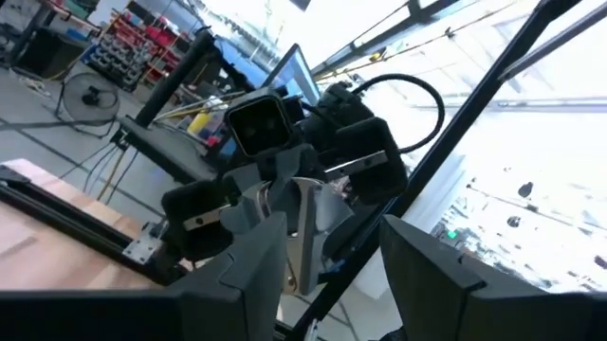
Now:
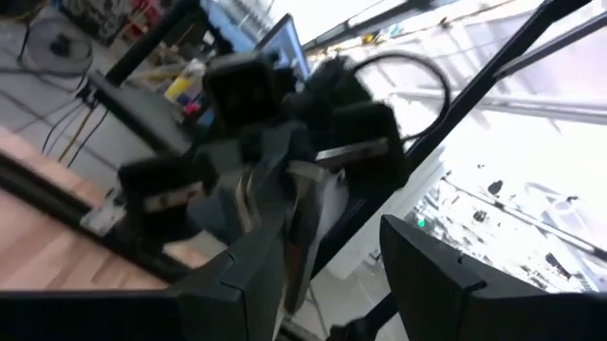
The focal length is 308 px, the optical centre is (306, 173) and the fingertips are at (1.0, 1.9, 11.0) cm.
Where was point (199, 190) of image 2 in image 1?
[227, 208]
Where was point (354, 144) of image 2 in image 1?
[358, 158]
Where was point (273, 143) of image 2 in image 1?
[286, 163]
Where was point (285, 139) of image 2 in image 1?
[295, 159]
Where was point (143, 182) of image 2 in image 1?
[183, 204]
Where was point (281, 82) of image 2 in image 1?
[290, 112]
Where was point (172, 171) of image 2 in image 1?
[204, 194]
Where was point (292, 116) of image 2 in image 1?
[301, 139]
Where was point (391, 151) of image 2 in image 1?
[389, 160]
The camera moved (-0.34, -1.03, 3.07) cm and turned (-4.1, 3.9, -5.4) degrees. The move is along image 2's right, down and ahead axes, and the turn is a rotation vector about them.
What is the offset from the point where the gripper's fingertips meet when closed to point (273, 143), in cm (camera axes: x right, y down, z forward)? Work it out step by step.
Same point in image 1: (286, 163)
Lens distortion: small
With the camera's turn undone = (286, 163) rotated by (4.1, -3.9, 5.4) degrees = (267, 138)
Disparity in x = 267 − 273 = -6 px, too small to triangulate
Depth by eye ≈ 18.2 cm
Right of the camera = (x − centre x) × depth ÷ focal length = (273 − 306) × 18.2 ÷ 308 = -2.0 cm
Down from the camera = (y − centre y) × depth ÷ focal length = (143 − 173) × 18.2 ÷ 308 = -1.8 cm
From the fingertips = (right, down, depth) − fingertips = (-2.0, -1.8, 18.2) − (1.0, 1.9, 11.0) = (-3.0, -3.7, 7.2) cm
Would the fingertips close on that exact spot? no
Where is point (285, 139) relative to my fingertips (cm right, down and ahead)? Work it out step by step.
Same point in image 1: (295, 159)
Lens distortion: small
With the camera's turn undone = (295, 159) rotated by (4.1, -3.9, 5.4) degrees = (276, 135)
Disparity in x = 276 − 285 = -9 px, too small to triangulate
Depth by eye ≈ 17.9 cm
Right of the camera = (x − centre x) × depth ÷ focal length = (285 − 306) × 17.9 ÷ 308 = -1.2 cm
Down from the camera = (y − centre y) × depth ÷ focal length = (139 − 173) × 17.9 ÷ 308 = -2.0 cm
From the fingertips = (right, down, depth) − fingertips = (-1.2, -2.0, 17.9) − (1.0, 1.9, 11.0) = (-2.2, -3.9, 6.9) cm
Would the fingertips close on that exact spot? no
